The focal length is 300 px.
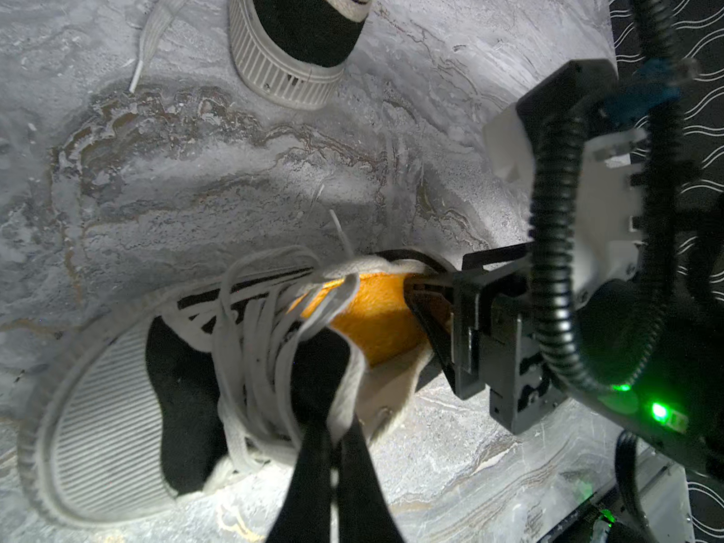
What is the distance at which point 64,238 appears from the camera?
14.5 cm

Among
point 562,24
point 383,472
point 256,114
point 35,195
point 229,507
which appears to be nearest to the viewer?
point 35,195

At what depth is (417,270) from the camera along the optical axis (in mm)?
190

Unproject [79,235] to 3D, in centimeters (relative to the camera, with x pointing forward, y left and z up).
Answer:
(14.8, 15.0, 1.8)

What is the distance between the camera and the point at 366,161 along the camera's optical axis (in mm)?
251

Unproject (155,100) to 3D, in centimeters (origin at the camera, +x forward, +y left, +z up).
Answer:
(16.9, 12.5, 9.7)

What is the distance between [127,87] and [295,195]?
11.4 cm

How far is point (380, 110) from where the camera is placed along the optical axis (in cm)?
26.2

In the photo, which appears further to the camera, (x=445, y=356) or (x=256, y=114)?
(x=256, y=114)

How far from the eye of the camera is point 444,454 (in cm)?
27.9

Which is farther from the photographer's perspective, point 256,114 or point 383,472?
point 383,472

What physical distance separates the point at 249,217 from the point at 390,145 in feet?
0.461

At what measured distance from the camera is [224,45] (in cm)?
19.3

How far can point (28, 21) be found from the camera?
13.8 cm

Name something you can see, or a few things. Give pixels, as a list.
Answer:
- orange insole (374, 315)

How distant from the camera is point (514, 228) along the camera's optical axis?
1.161 ft

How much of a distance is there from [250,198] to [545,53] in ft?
1.486

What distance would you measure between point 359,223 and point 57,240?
18.5cm
